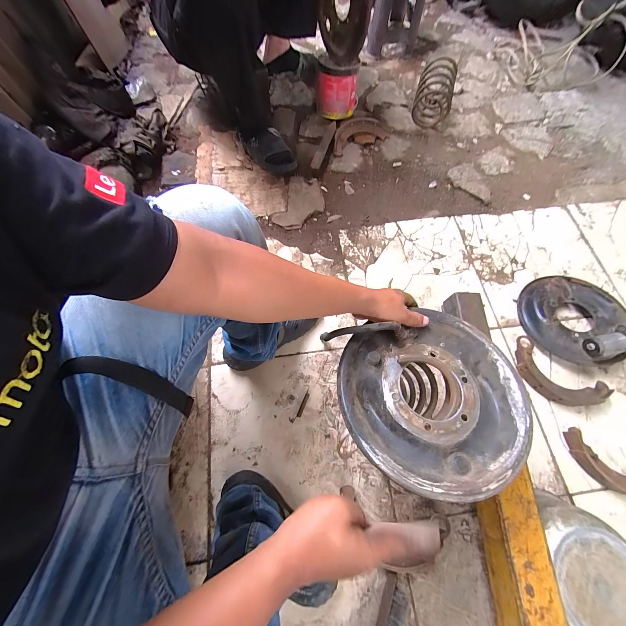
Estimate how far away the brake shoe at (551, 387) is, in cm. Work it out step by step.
Edges: (516, 339), (610, 395)
True size across the view ≈ 28.6 cm
Apparent size = √((610 - 516)² + (395 - 339)²) = 109 px
Focal length ≈ 270 px
Distance = focal length × true size / apparent size = 270 × 28.6 / 109 = 70.8 cm
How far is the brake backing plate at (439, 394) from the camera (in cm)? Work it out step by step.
Edges: (339, 405), (531, 405)
True size across the view ≈ 28.2 cm
Apparent size = 531 - 339 = 192 px
Distance = focal length × true size / apparent size = 270 × 28.2 / 192 = 39.7 cm
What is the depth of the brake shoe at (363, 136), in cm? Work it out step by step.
Edges: (333, 149), (387, 130)
True size across the view ≈ 22.2 cm
Apparent size = √((387 - 333)² + (149 - 130)²) = 57 px
Distance = focal length × true size / apparent size = 270 × 22.2 / 57 = 105.2 cm
